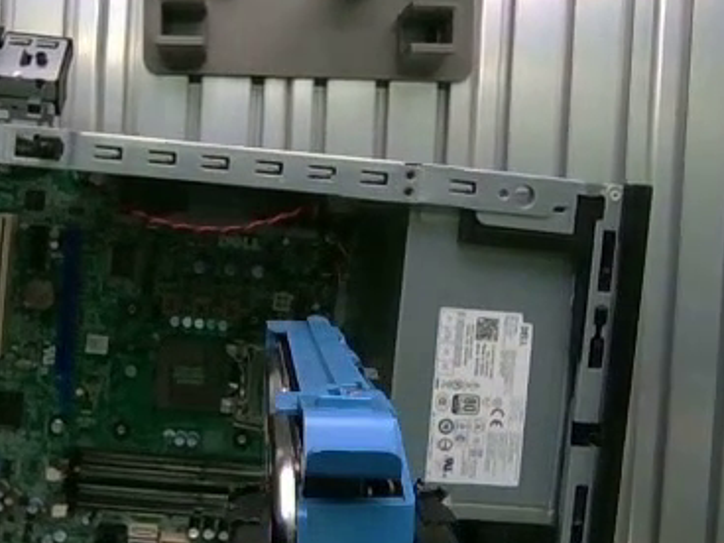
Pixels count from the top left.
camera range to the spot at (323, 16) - 48.6 cm
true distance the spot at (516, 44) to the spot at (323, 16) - 12.8 cm
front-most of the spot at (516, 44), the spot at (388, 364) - The spot at (388, 364)
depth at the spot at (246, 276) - 47.9 cm
